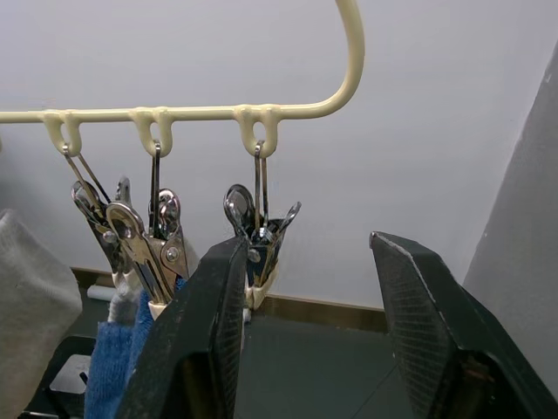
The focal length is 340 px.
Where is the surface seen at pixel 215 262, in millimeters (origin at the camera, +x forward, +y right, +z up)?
(81, -15, -13)

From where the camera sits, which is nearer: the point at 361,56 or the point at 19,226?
the point at 361,56

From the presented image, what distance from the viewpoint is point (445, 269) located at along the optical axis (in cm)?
7.6

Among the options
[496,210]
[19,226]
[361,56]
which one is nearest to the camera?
[361,56]

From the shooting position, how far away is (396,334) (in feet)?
0.282

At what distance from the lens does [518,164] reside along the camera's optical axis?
696mm

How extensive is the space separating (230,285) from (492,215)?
0.857 m

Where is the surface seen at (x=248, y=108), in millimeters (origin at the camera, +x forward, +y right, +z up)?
(169, -15, 50)

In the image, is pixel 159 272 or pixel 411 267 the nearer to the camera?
pixel 411 267

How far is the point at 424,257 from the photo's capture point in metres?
0.079

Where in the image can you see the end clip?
[259, 236]

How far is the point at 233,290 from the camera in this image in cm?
7.8

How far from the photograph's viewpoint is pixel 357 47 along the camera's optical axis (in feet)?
0.471

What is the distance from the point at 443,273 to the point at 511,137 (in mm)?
836

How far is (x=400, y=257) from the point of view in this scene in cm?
8.4

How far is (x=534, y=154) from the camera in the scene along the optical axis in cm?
65.5
